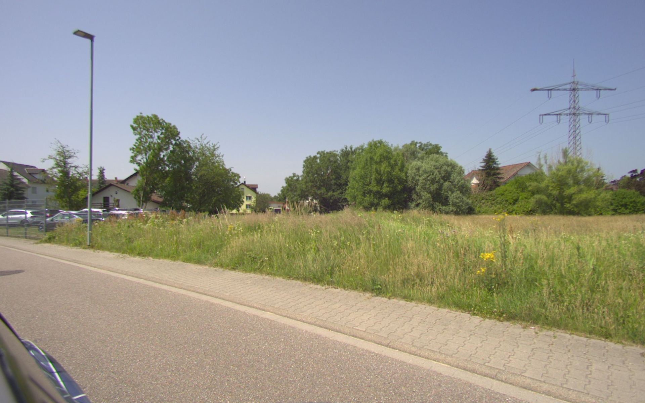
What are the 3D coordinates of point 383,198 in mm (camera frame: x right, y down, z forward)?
(8683, -209, 43869)

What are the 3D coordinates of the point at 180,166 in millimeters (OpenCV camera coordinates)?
(-22073, -5374, 54170)

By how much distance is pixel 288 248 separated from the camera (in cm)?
725

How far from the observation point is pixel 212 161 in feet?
185

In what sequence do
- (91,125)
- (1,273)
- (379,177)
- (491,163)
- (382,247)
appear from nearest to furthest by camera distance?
(382,247)
(1,273)
(91,125)
(379,177)
(491,163)

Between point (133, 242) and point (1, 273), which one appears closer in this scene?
point (1, 273)

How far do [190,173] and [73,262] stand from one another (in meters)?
51.6

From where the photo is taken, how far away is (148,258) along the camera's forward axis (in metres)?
9.47

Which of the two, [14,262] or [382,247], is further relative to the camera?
[14,262]

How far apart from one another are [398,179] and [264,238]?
39.3m

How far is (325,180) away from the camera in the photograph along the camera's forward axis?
183 ft

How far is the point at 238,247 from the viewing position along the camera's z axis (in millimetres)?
7991

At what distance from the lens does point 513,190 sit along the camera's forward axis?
184 ft

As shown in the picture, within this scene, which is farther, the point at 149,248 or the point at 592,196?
the point at 592,196

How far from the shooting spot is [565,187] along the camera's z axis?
153 ft

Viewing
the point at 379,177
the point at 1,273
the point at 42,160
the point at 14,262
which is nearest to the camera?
the point at 1,273

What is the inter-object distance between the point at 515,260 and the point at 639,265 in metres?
1.40

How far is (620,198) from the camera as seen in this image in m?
54.3

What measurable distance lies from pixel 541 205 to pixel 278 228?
54562 mm

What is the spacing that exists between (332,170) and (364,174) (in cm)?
1360

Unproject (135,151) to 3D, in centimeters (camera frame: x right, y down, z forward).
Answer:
(-2678, -692, 4936)

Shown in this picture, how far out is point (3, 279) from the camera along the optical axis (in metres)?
7.14

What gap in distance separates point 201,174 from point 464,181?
3956 centimetres
